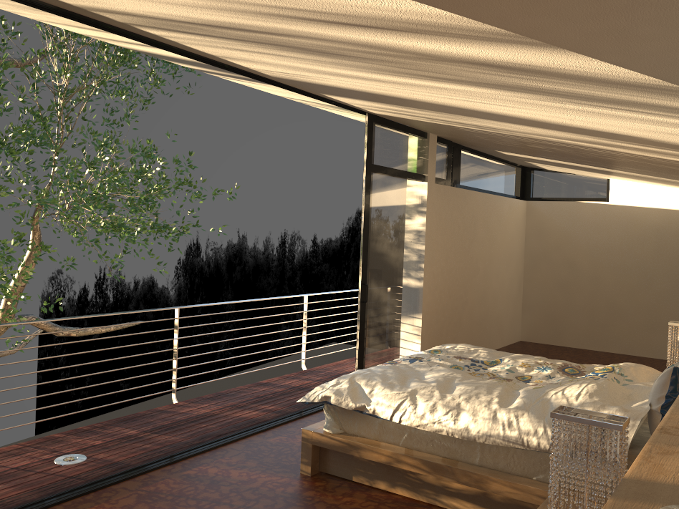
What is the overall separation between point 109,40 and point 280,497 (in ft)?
9.84

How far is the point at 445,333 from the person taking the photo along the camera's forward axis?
683cm

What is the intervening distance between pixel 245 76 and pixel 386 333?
2.71m

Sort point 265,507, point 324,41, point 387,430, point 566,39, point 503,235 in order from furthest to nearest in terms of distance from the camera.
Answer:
point 503,235
point 387,430
point 265,507
point 324,41
point 566,39

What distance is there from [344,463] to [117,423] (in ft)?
6.11

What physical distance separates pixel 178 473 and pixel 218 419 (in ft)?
3.40

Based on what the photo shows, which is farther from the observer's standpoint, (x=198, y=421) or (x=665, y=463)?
(x=198, y=421)

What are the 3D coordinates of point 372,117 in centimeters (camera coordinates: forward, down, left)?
(550, -120, -29)

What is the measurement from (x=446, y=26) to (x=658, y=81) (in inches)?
34.3

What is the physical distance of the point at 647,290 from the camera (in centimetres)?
781

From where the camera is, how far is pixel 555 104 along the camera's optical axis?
3235 millimetres

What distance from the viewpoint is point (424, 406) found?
342cm

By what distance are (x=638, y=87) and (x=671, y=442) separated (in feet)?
5.13

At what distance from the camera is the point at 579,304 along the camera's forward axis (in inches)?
327

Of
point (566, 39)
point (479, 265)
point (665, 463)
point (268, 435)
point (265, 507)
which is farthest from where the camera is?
point (479, 265)

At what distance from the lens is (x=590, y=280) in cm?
823

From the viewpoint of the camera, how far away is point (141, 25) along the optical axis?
3261 mm

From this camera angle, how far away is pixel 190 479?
3709mm

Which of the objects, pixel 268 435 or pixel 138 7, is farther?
pixel 268 435

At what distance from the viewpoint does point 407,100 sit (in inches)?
165

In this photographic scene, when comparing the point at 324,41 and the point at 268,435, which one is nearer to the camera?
the point at 324,41

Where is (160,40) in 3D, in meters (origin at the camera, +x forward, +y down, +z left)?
(3.63, -1.21, 1.00)

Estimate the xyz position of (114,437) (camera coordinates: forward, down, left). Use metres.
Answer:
(4.37, 1.22, 1.49)
